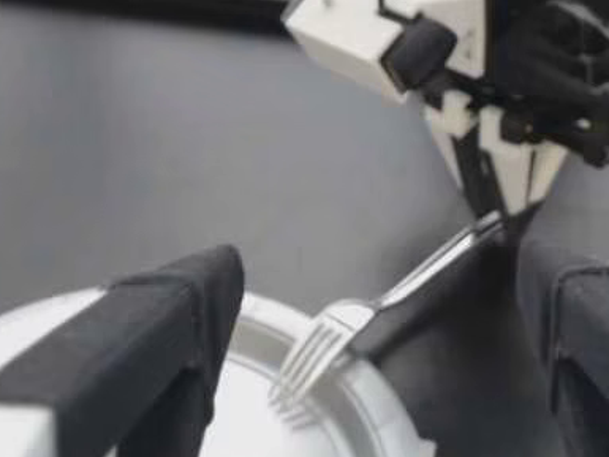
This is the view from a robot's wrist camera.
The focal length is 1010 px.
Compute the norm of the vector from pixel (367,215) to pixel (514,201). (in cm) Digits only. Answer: 8.9
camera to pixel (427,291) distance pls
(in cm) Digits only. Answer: 50.8
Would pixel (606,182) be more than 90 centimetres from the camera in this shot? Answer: no
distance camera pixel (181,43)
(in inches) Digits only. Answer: 26.8
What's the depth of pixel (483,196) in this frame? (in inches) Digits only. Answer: 20.6
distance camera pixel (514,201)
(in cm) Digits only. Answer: 49.7
